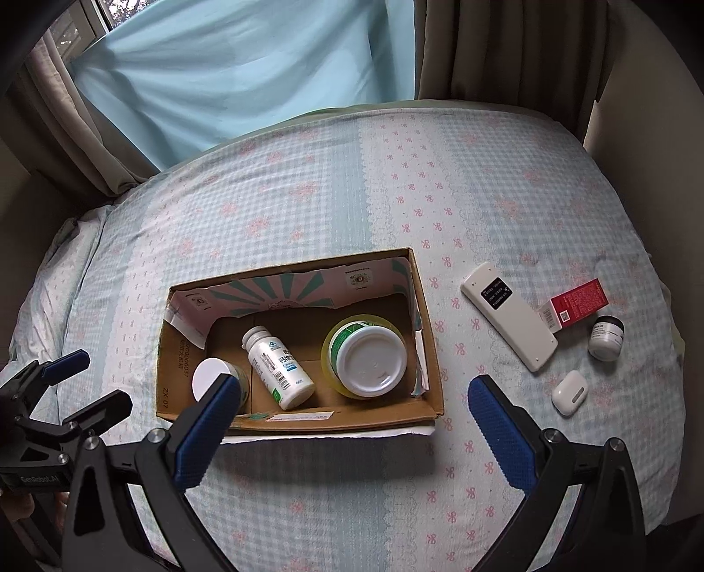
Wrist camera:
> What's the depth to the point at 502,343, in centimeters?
around 29.6 centimeters
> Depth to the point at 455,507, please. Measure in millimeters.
around 219 millimeters
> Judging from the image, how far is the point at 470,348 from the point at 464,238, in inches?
around 6.4 inches
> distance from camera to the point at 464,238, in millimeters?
around 363 millimeters
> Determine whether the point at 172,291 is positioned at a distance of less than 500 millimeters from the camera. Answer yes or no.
yes
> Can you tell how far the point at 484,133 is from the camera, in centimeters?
around 46.4 centimeters
